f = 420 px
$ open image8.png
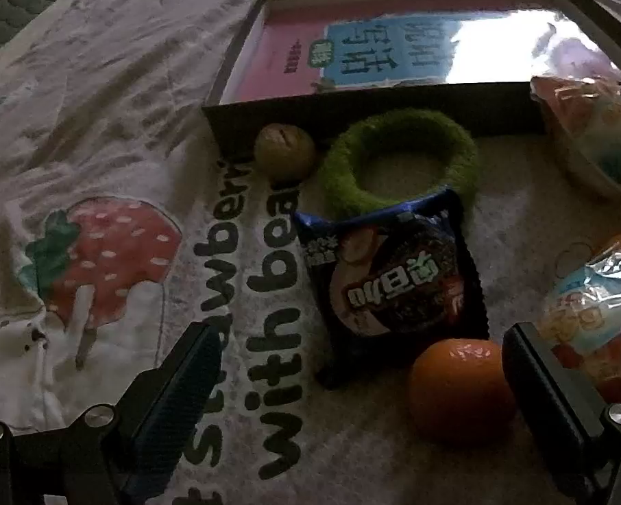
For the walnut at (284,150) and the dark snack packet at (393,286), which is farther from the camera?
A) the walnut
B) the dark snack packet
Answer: A
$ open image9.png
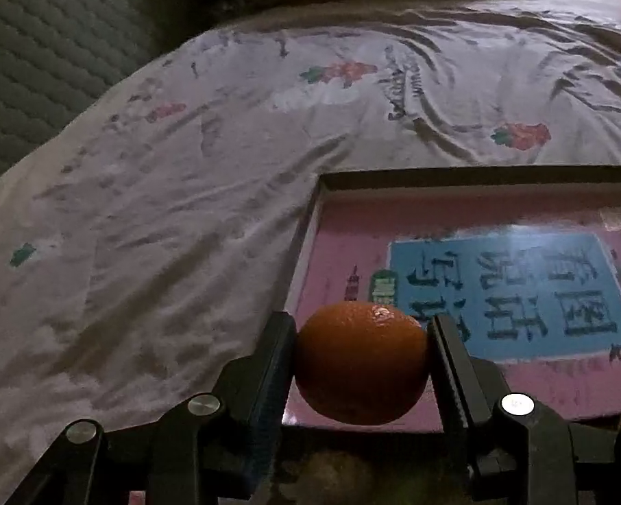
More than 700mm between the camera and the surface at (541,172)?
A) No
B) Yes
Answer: A
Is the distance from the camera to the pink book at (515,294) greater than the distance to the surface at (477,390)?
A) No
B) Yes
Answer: B
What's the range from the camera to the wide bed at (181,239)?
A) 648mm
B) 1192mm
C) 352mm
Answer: C
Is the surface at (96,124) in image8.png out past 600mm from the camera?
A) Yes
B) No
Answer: B
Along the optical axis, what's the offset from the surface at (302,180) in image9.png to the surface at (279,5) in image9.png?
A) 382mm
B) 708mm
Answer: B
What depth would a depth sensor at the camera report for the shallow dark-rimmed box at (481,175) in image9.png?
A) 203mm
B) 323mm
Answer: B
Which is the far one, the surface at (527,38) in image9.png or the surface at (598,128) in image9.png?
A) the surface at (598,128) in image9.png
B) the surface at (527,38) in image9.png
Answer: B
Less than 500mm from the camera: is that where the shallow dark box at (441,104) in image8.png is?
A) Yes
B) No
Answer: A
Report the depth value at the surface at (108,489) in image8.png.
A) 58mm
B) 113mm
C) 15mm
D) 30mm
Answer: A
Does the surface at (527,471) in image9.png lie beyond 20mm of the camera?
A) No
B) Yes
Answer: B
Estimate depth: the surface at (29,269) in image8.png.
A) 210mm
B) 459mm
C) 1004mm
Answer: A
